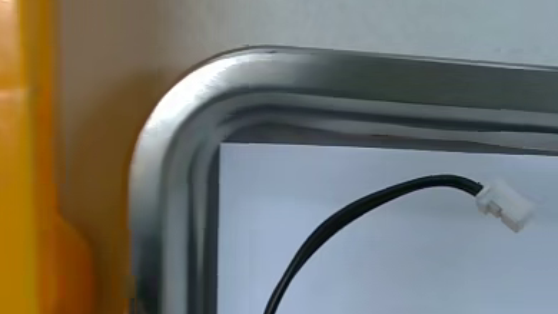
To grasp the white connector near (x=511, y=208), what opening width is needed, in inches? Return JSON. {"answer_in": 0.4}
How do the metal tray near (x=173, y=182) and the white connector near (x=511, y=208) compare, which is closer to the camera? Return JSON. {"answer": "metal tray"}
